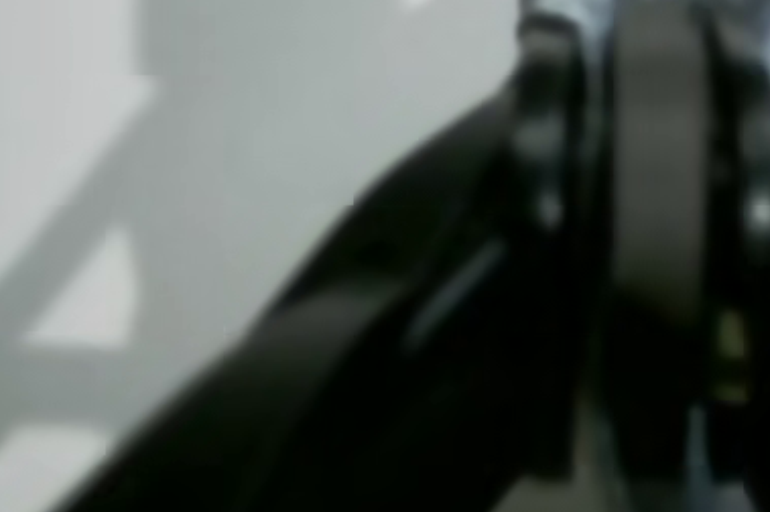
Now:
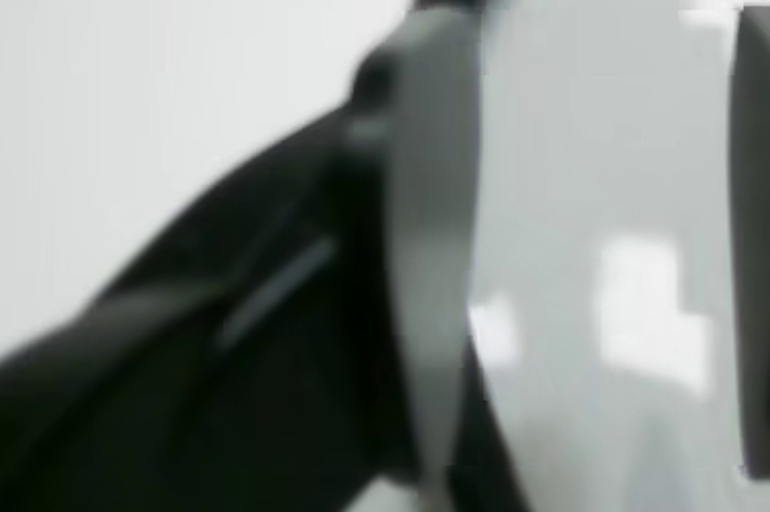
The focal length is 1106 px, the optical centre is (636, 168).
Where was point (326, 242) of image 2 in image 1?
on the gripper
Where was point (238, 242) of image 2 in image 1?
on the gripper
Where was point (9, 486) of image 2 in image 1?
on the gripper
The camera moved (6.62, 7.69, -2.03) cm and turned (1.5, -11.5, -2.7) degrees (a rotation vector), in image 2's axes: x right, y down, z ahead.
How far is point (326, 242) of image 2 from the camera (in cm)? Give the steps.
In image 1: it moves with the camera, so can't triangulate
Depth: about 8.7 cm
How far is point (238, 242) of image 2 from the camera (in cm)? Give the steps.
In image 1: it moves with the camera, so can't triangulate
Depth: about 8.4 cm
